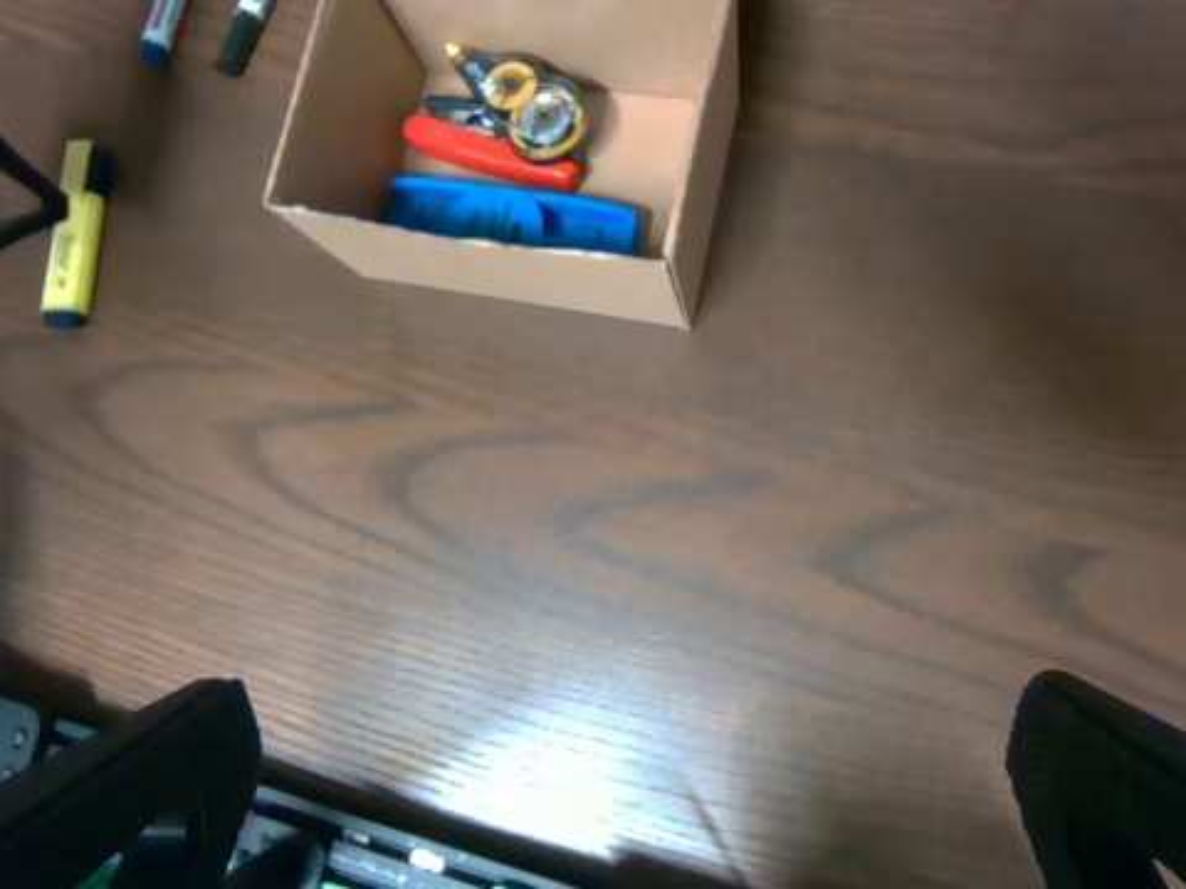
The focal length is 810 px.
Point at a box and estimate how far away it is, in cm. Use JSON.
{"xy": [641, 48], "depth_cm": 40.9}
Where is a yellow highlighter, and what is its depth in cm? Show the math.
Pixel: (85, 164)
Endpoints: (62, 326), (92, 140)
Span in pixels = √((92 - 62)² + (326 - 140)²) = 188 px
Actual span ≈ 11.5 cm
Distance = focal length · actual span / span in pixels = 810 · 11.5 / 188 = 49.5 cm
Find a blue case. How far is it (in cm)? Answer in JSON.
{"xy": [460, 208], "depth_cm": 42.2}
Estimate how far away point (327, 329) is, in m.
0.455
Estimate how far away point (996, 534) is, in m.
0.382
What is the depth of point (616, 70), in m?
0.431
